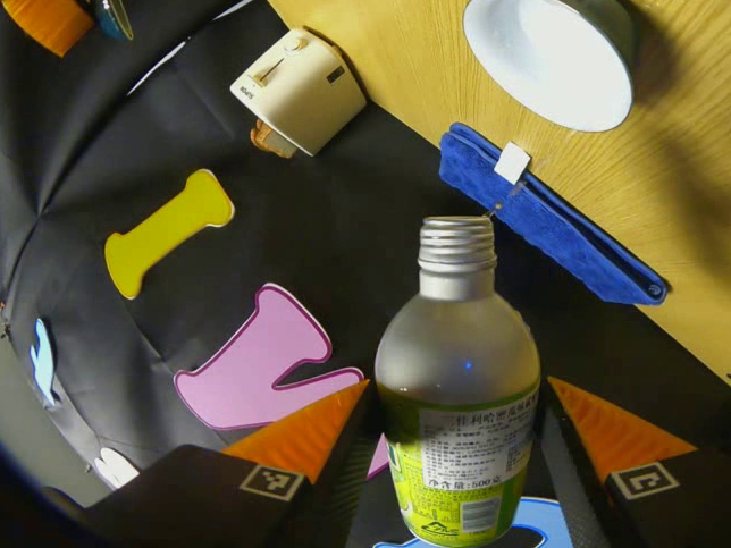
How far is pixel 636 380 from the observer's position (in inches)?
15.31

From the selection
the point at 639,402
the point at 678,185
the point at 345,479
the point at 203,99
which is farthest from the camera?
the point at 203,99

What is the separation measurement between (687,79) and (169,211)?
70.3 cm

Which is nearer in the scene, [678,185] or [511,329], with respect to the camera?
[511,329]

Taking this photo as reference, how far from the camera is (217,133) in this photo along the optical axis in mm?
533

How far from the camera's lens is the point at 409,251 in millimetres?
495

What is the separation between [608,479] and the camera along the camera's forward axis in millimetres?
62

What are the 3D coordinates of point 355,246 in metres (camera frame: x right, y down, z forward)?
(-0.014, -0.043, 0.512)

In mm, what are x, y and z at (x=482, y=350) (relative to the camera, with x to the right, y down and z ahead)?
(35, 28, 107)

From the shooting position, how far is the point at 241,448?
0.10 m

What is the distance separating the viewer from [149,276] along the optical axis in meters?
0.58

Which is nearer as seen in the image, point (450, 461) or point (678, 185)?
point (450, 461)

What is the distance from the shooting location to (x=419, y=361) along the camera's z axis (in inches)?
4.40

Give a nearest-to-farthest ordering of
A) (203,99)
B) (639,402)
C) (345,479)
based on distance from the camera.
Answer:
1. (345,479)
2. (639,402)
3. (203,99)

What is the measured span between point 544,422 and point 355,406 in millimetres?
69

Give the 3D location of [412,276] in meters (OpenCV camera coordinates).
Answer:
(0.063, 0.004, 0.488)

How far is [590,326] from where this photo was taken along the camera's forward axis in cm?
41.9

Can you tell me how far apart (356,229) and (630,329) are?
1.399ft

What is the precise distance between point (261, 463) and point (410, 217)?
1.483 feet

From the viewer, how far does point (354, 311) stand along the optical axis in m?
0.49

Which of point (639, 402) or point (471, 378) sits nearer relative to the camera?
point (471, 378)

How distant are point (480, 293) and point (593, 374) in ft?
1.39

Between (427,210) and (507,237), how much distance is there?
0.12 m
